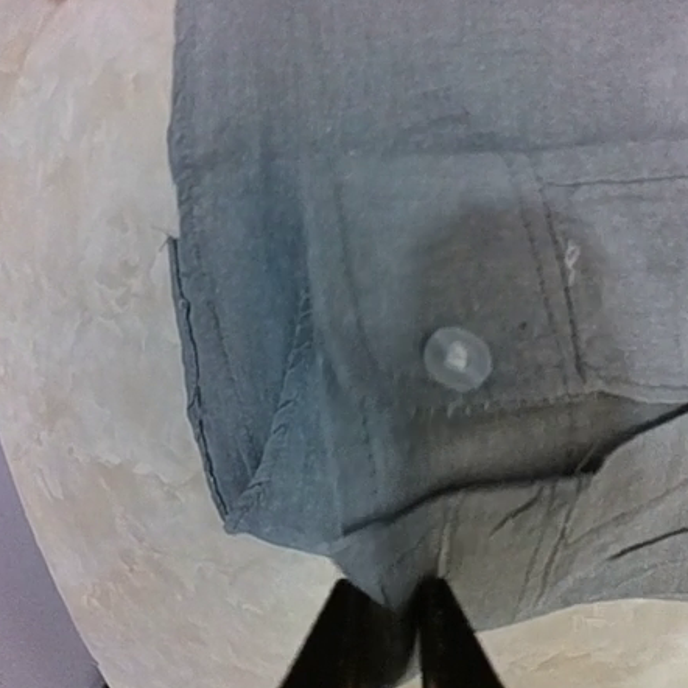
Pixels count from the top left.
Query: Which way, and how far, should the hand shift sideways to be centered on the pale button @ 456,357?
Result: right by 0.7 inches
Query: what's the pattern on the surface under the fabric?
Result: mottled cream, marble-like
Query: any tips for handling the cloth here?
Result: grip gently, don't snag loose threads
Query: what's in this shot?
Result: A black gripper is at the edge of a folded or bunched grey-blue garment with a translucent button, lying on a cream mottled surface.
Query: From this vantage point, how far off is the pale button @ 456,357?
Result: about 5.6 inches
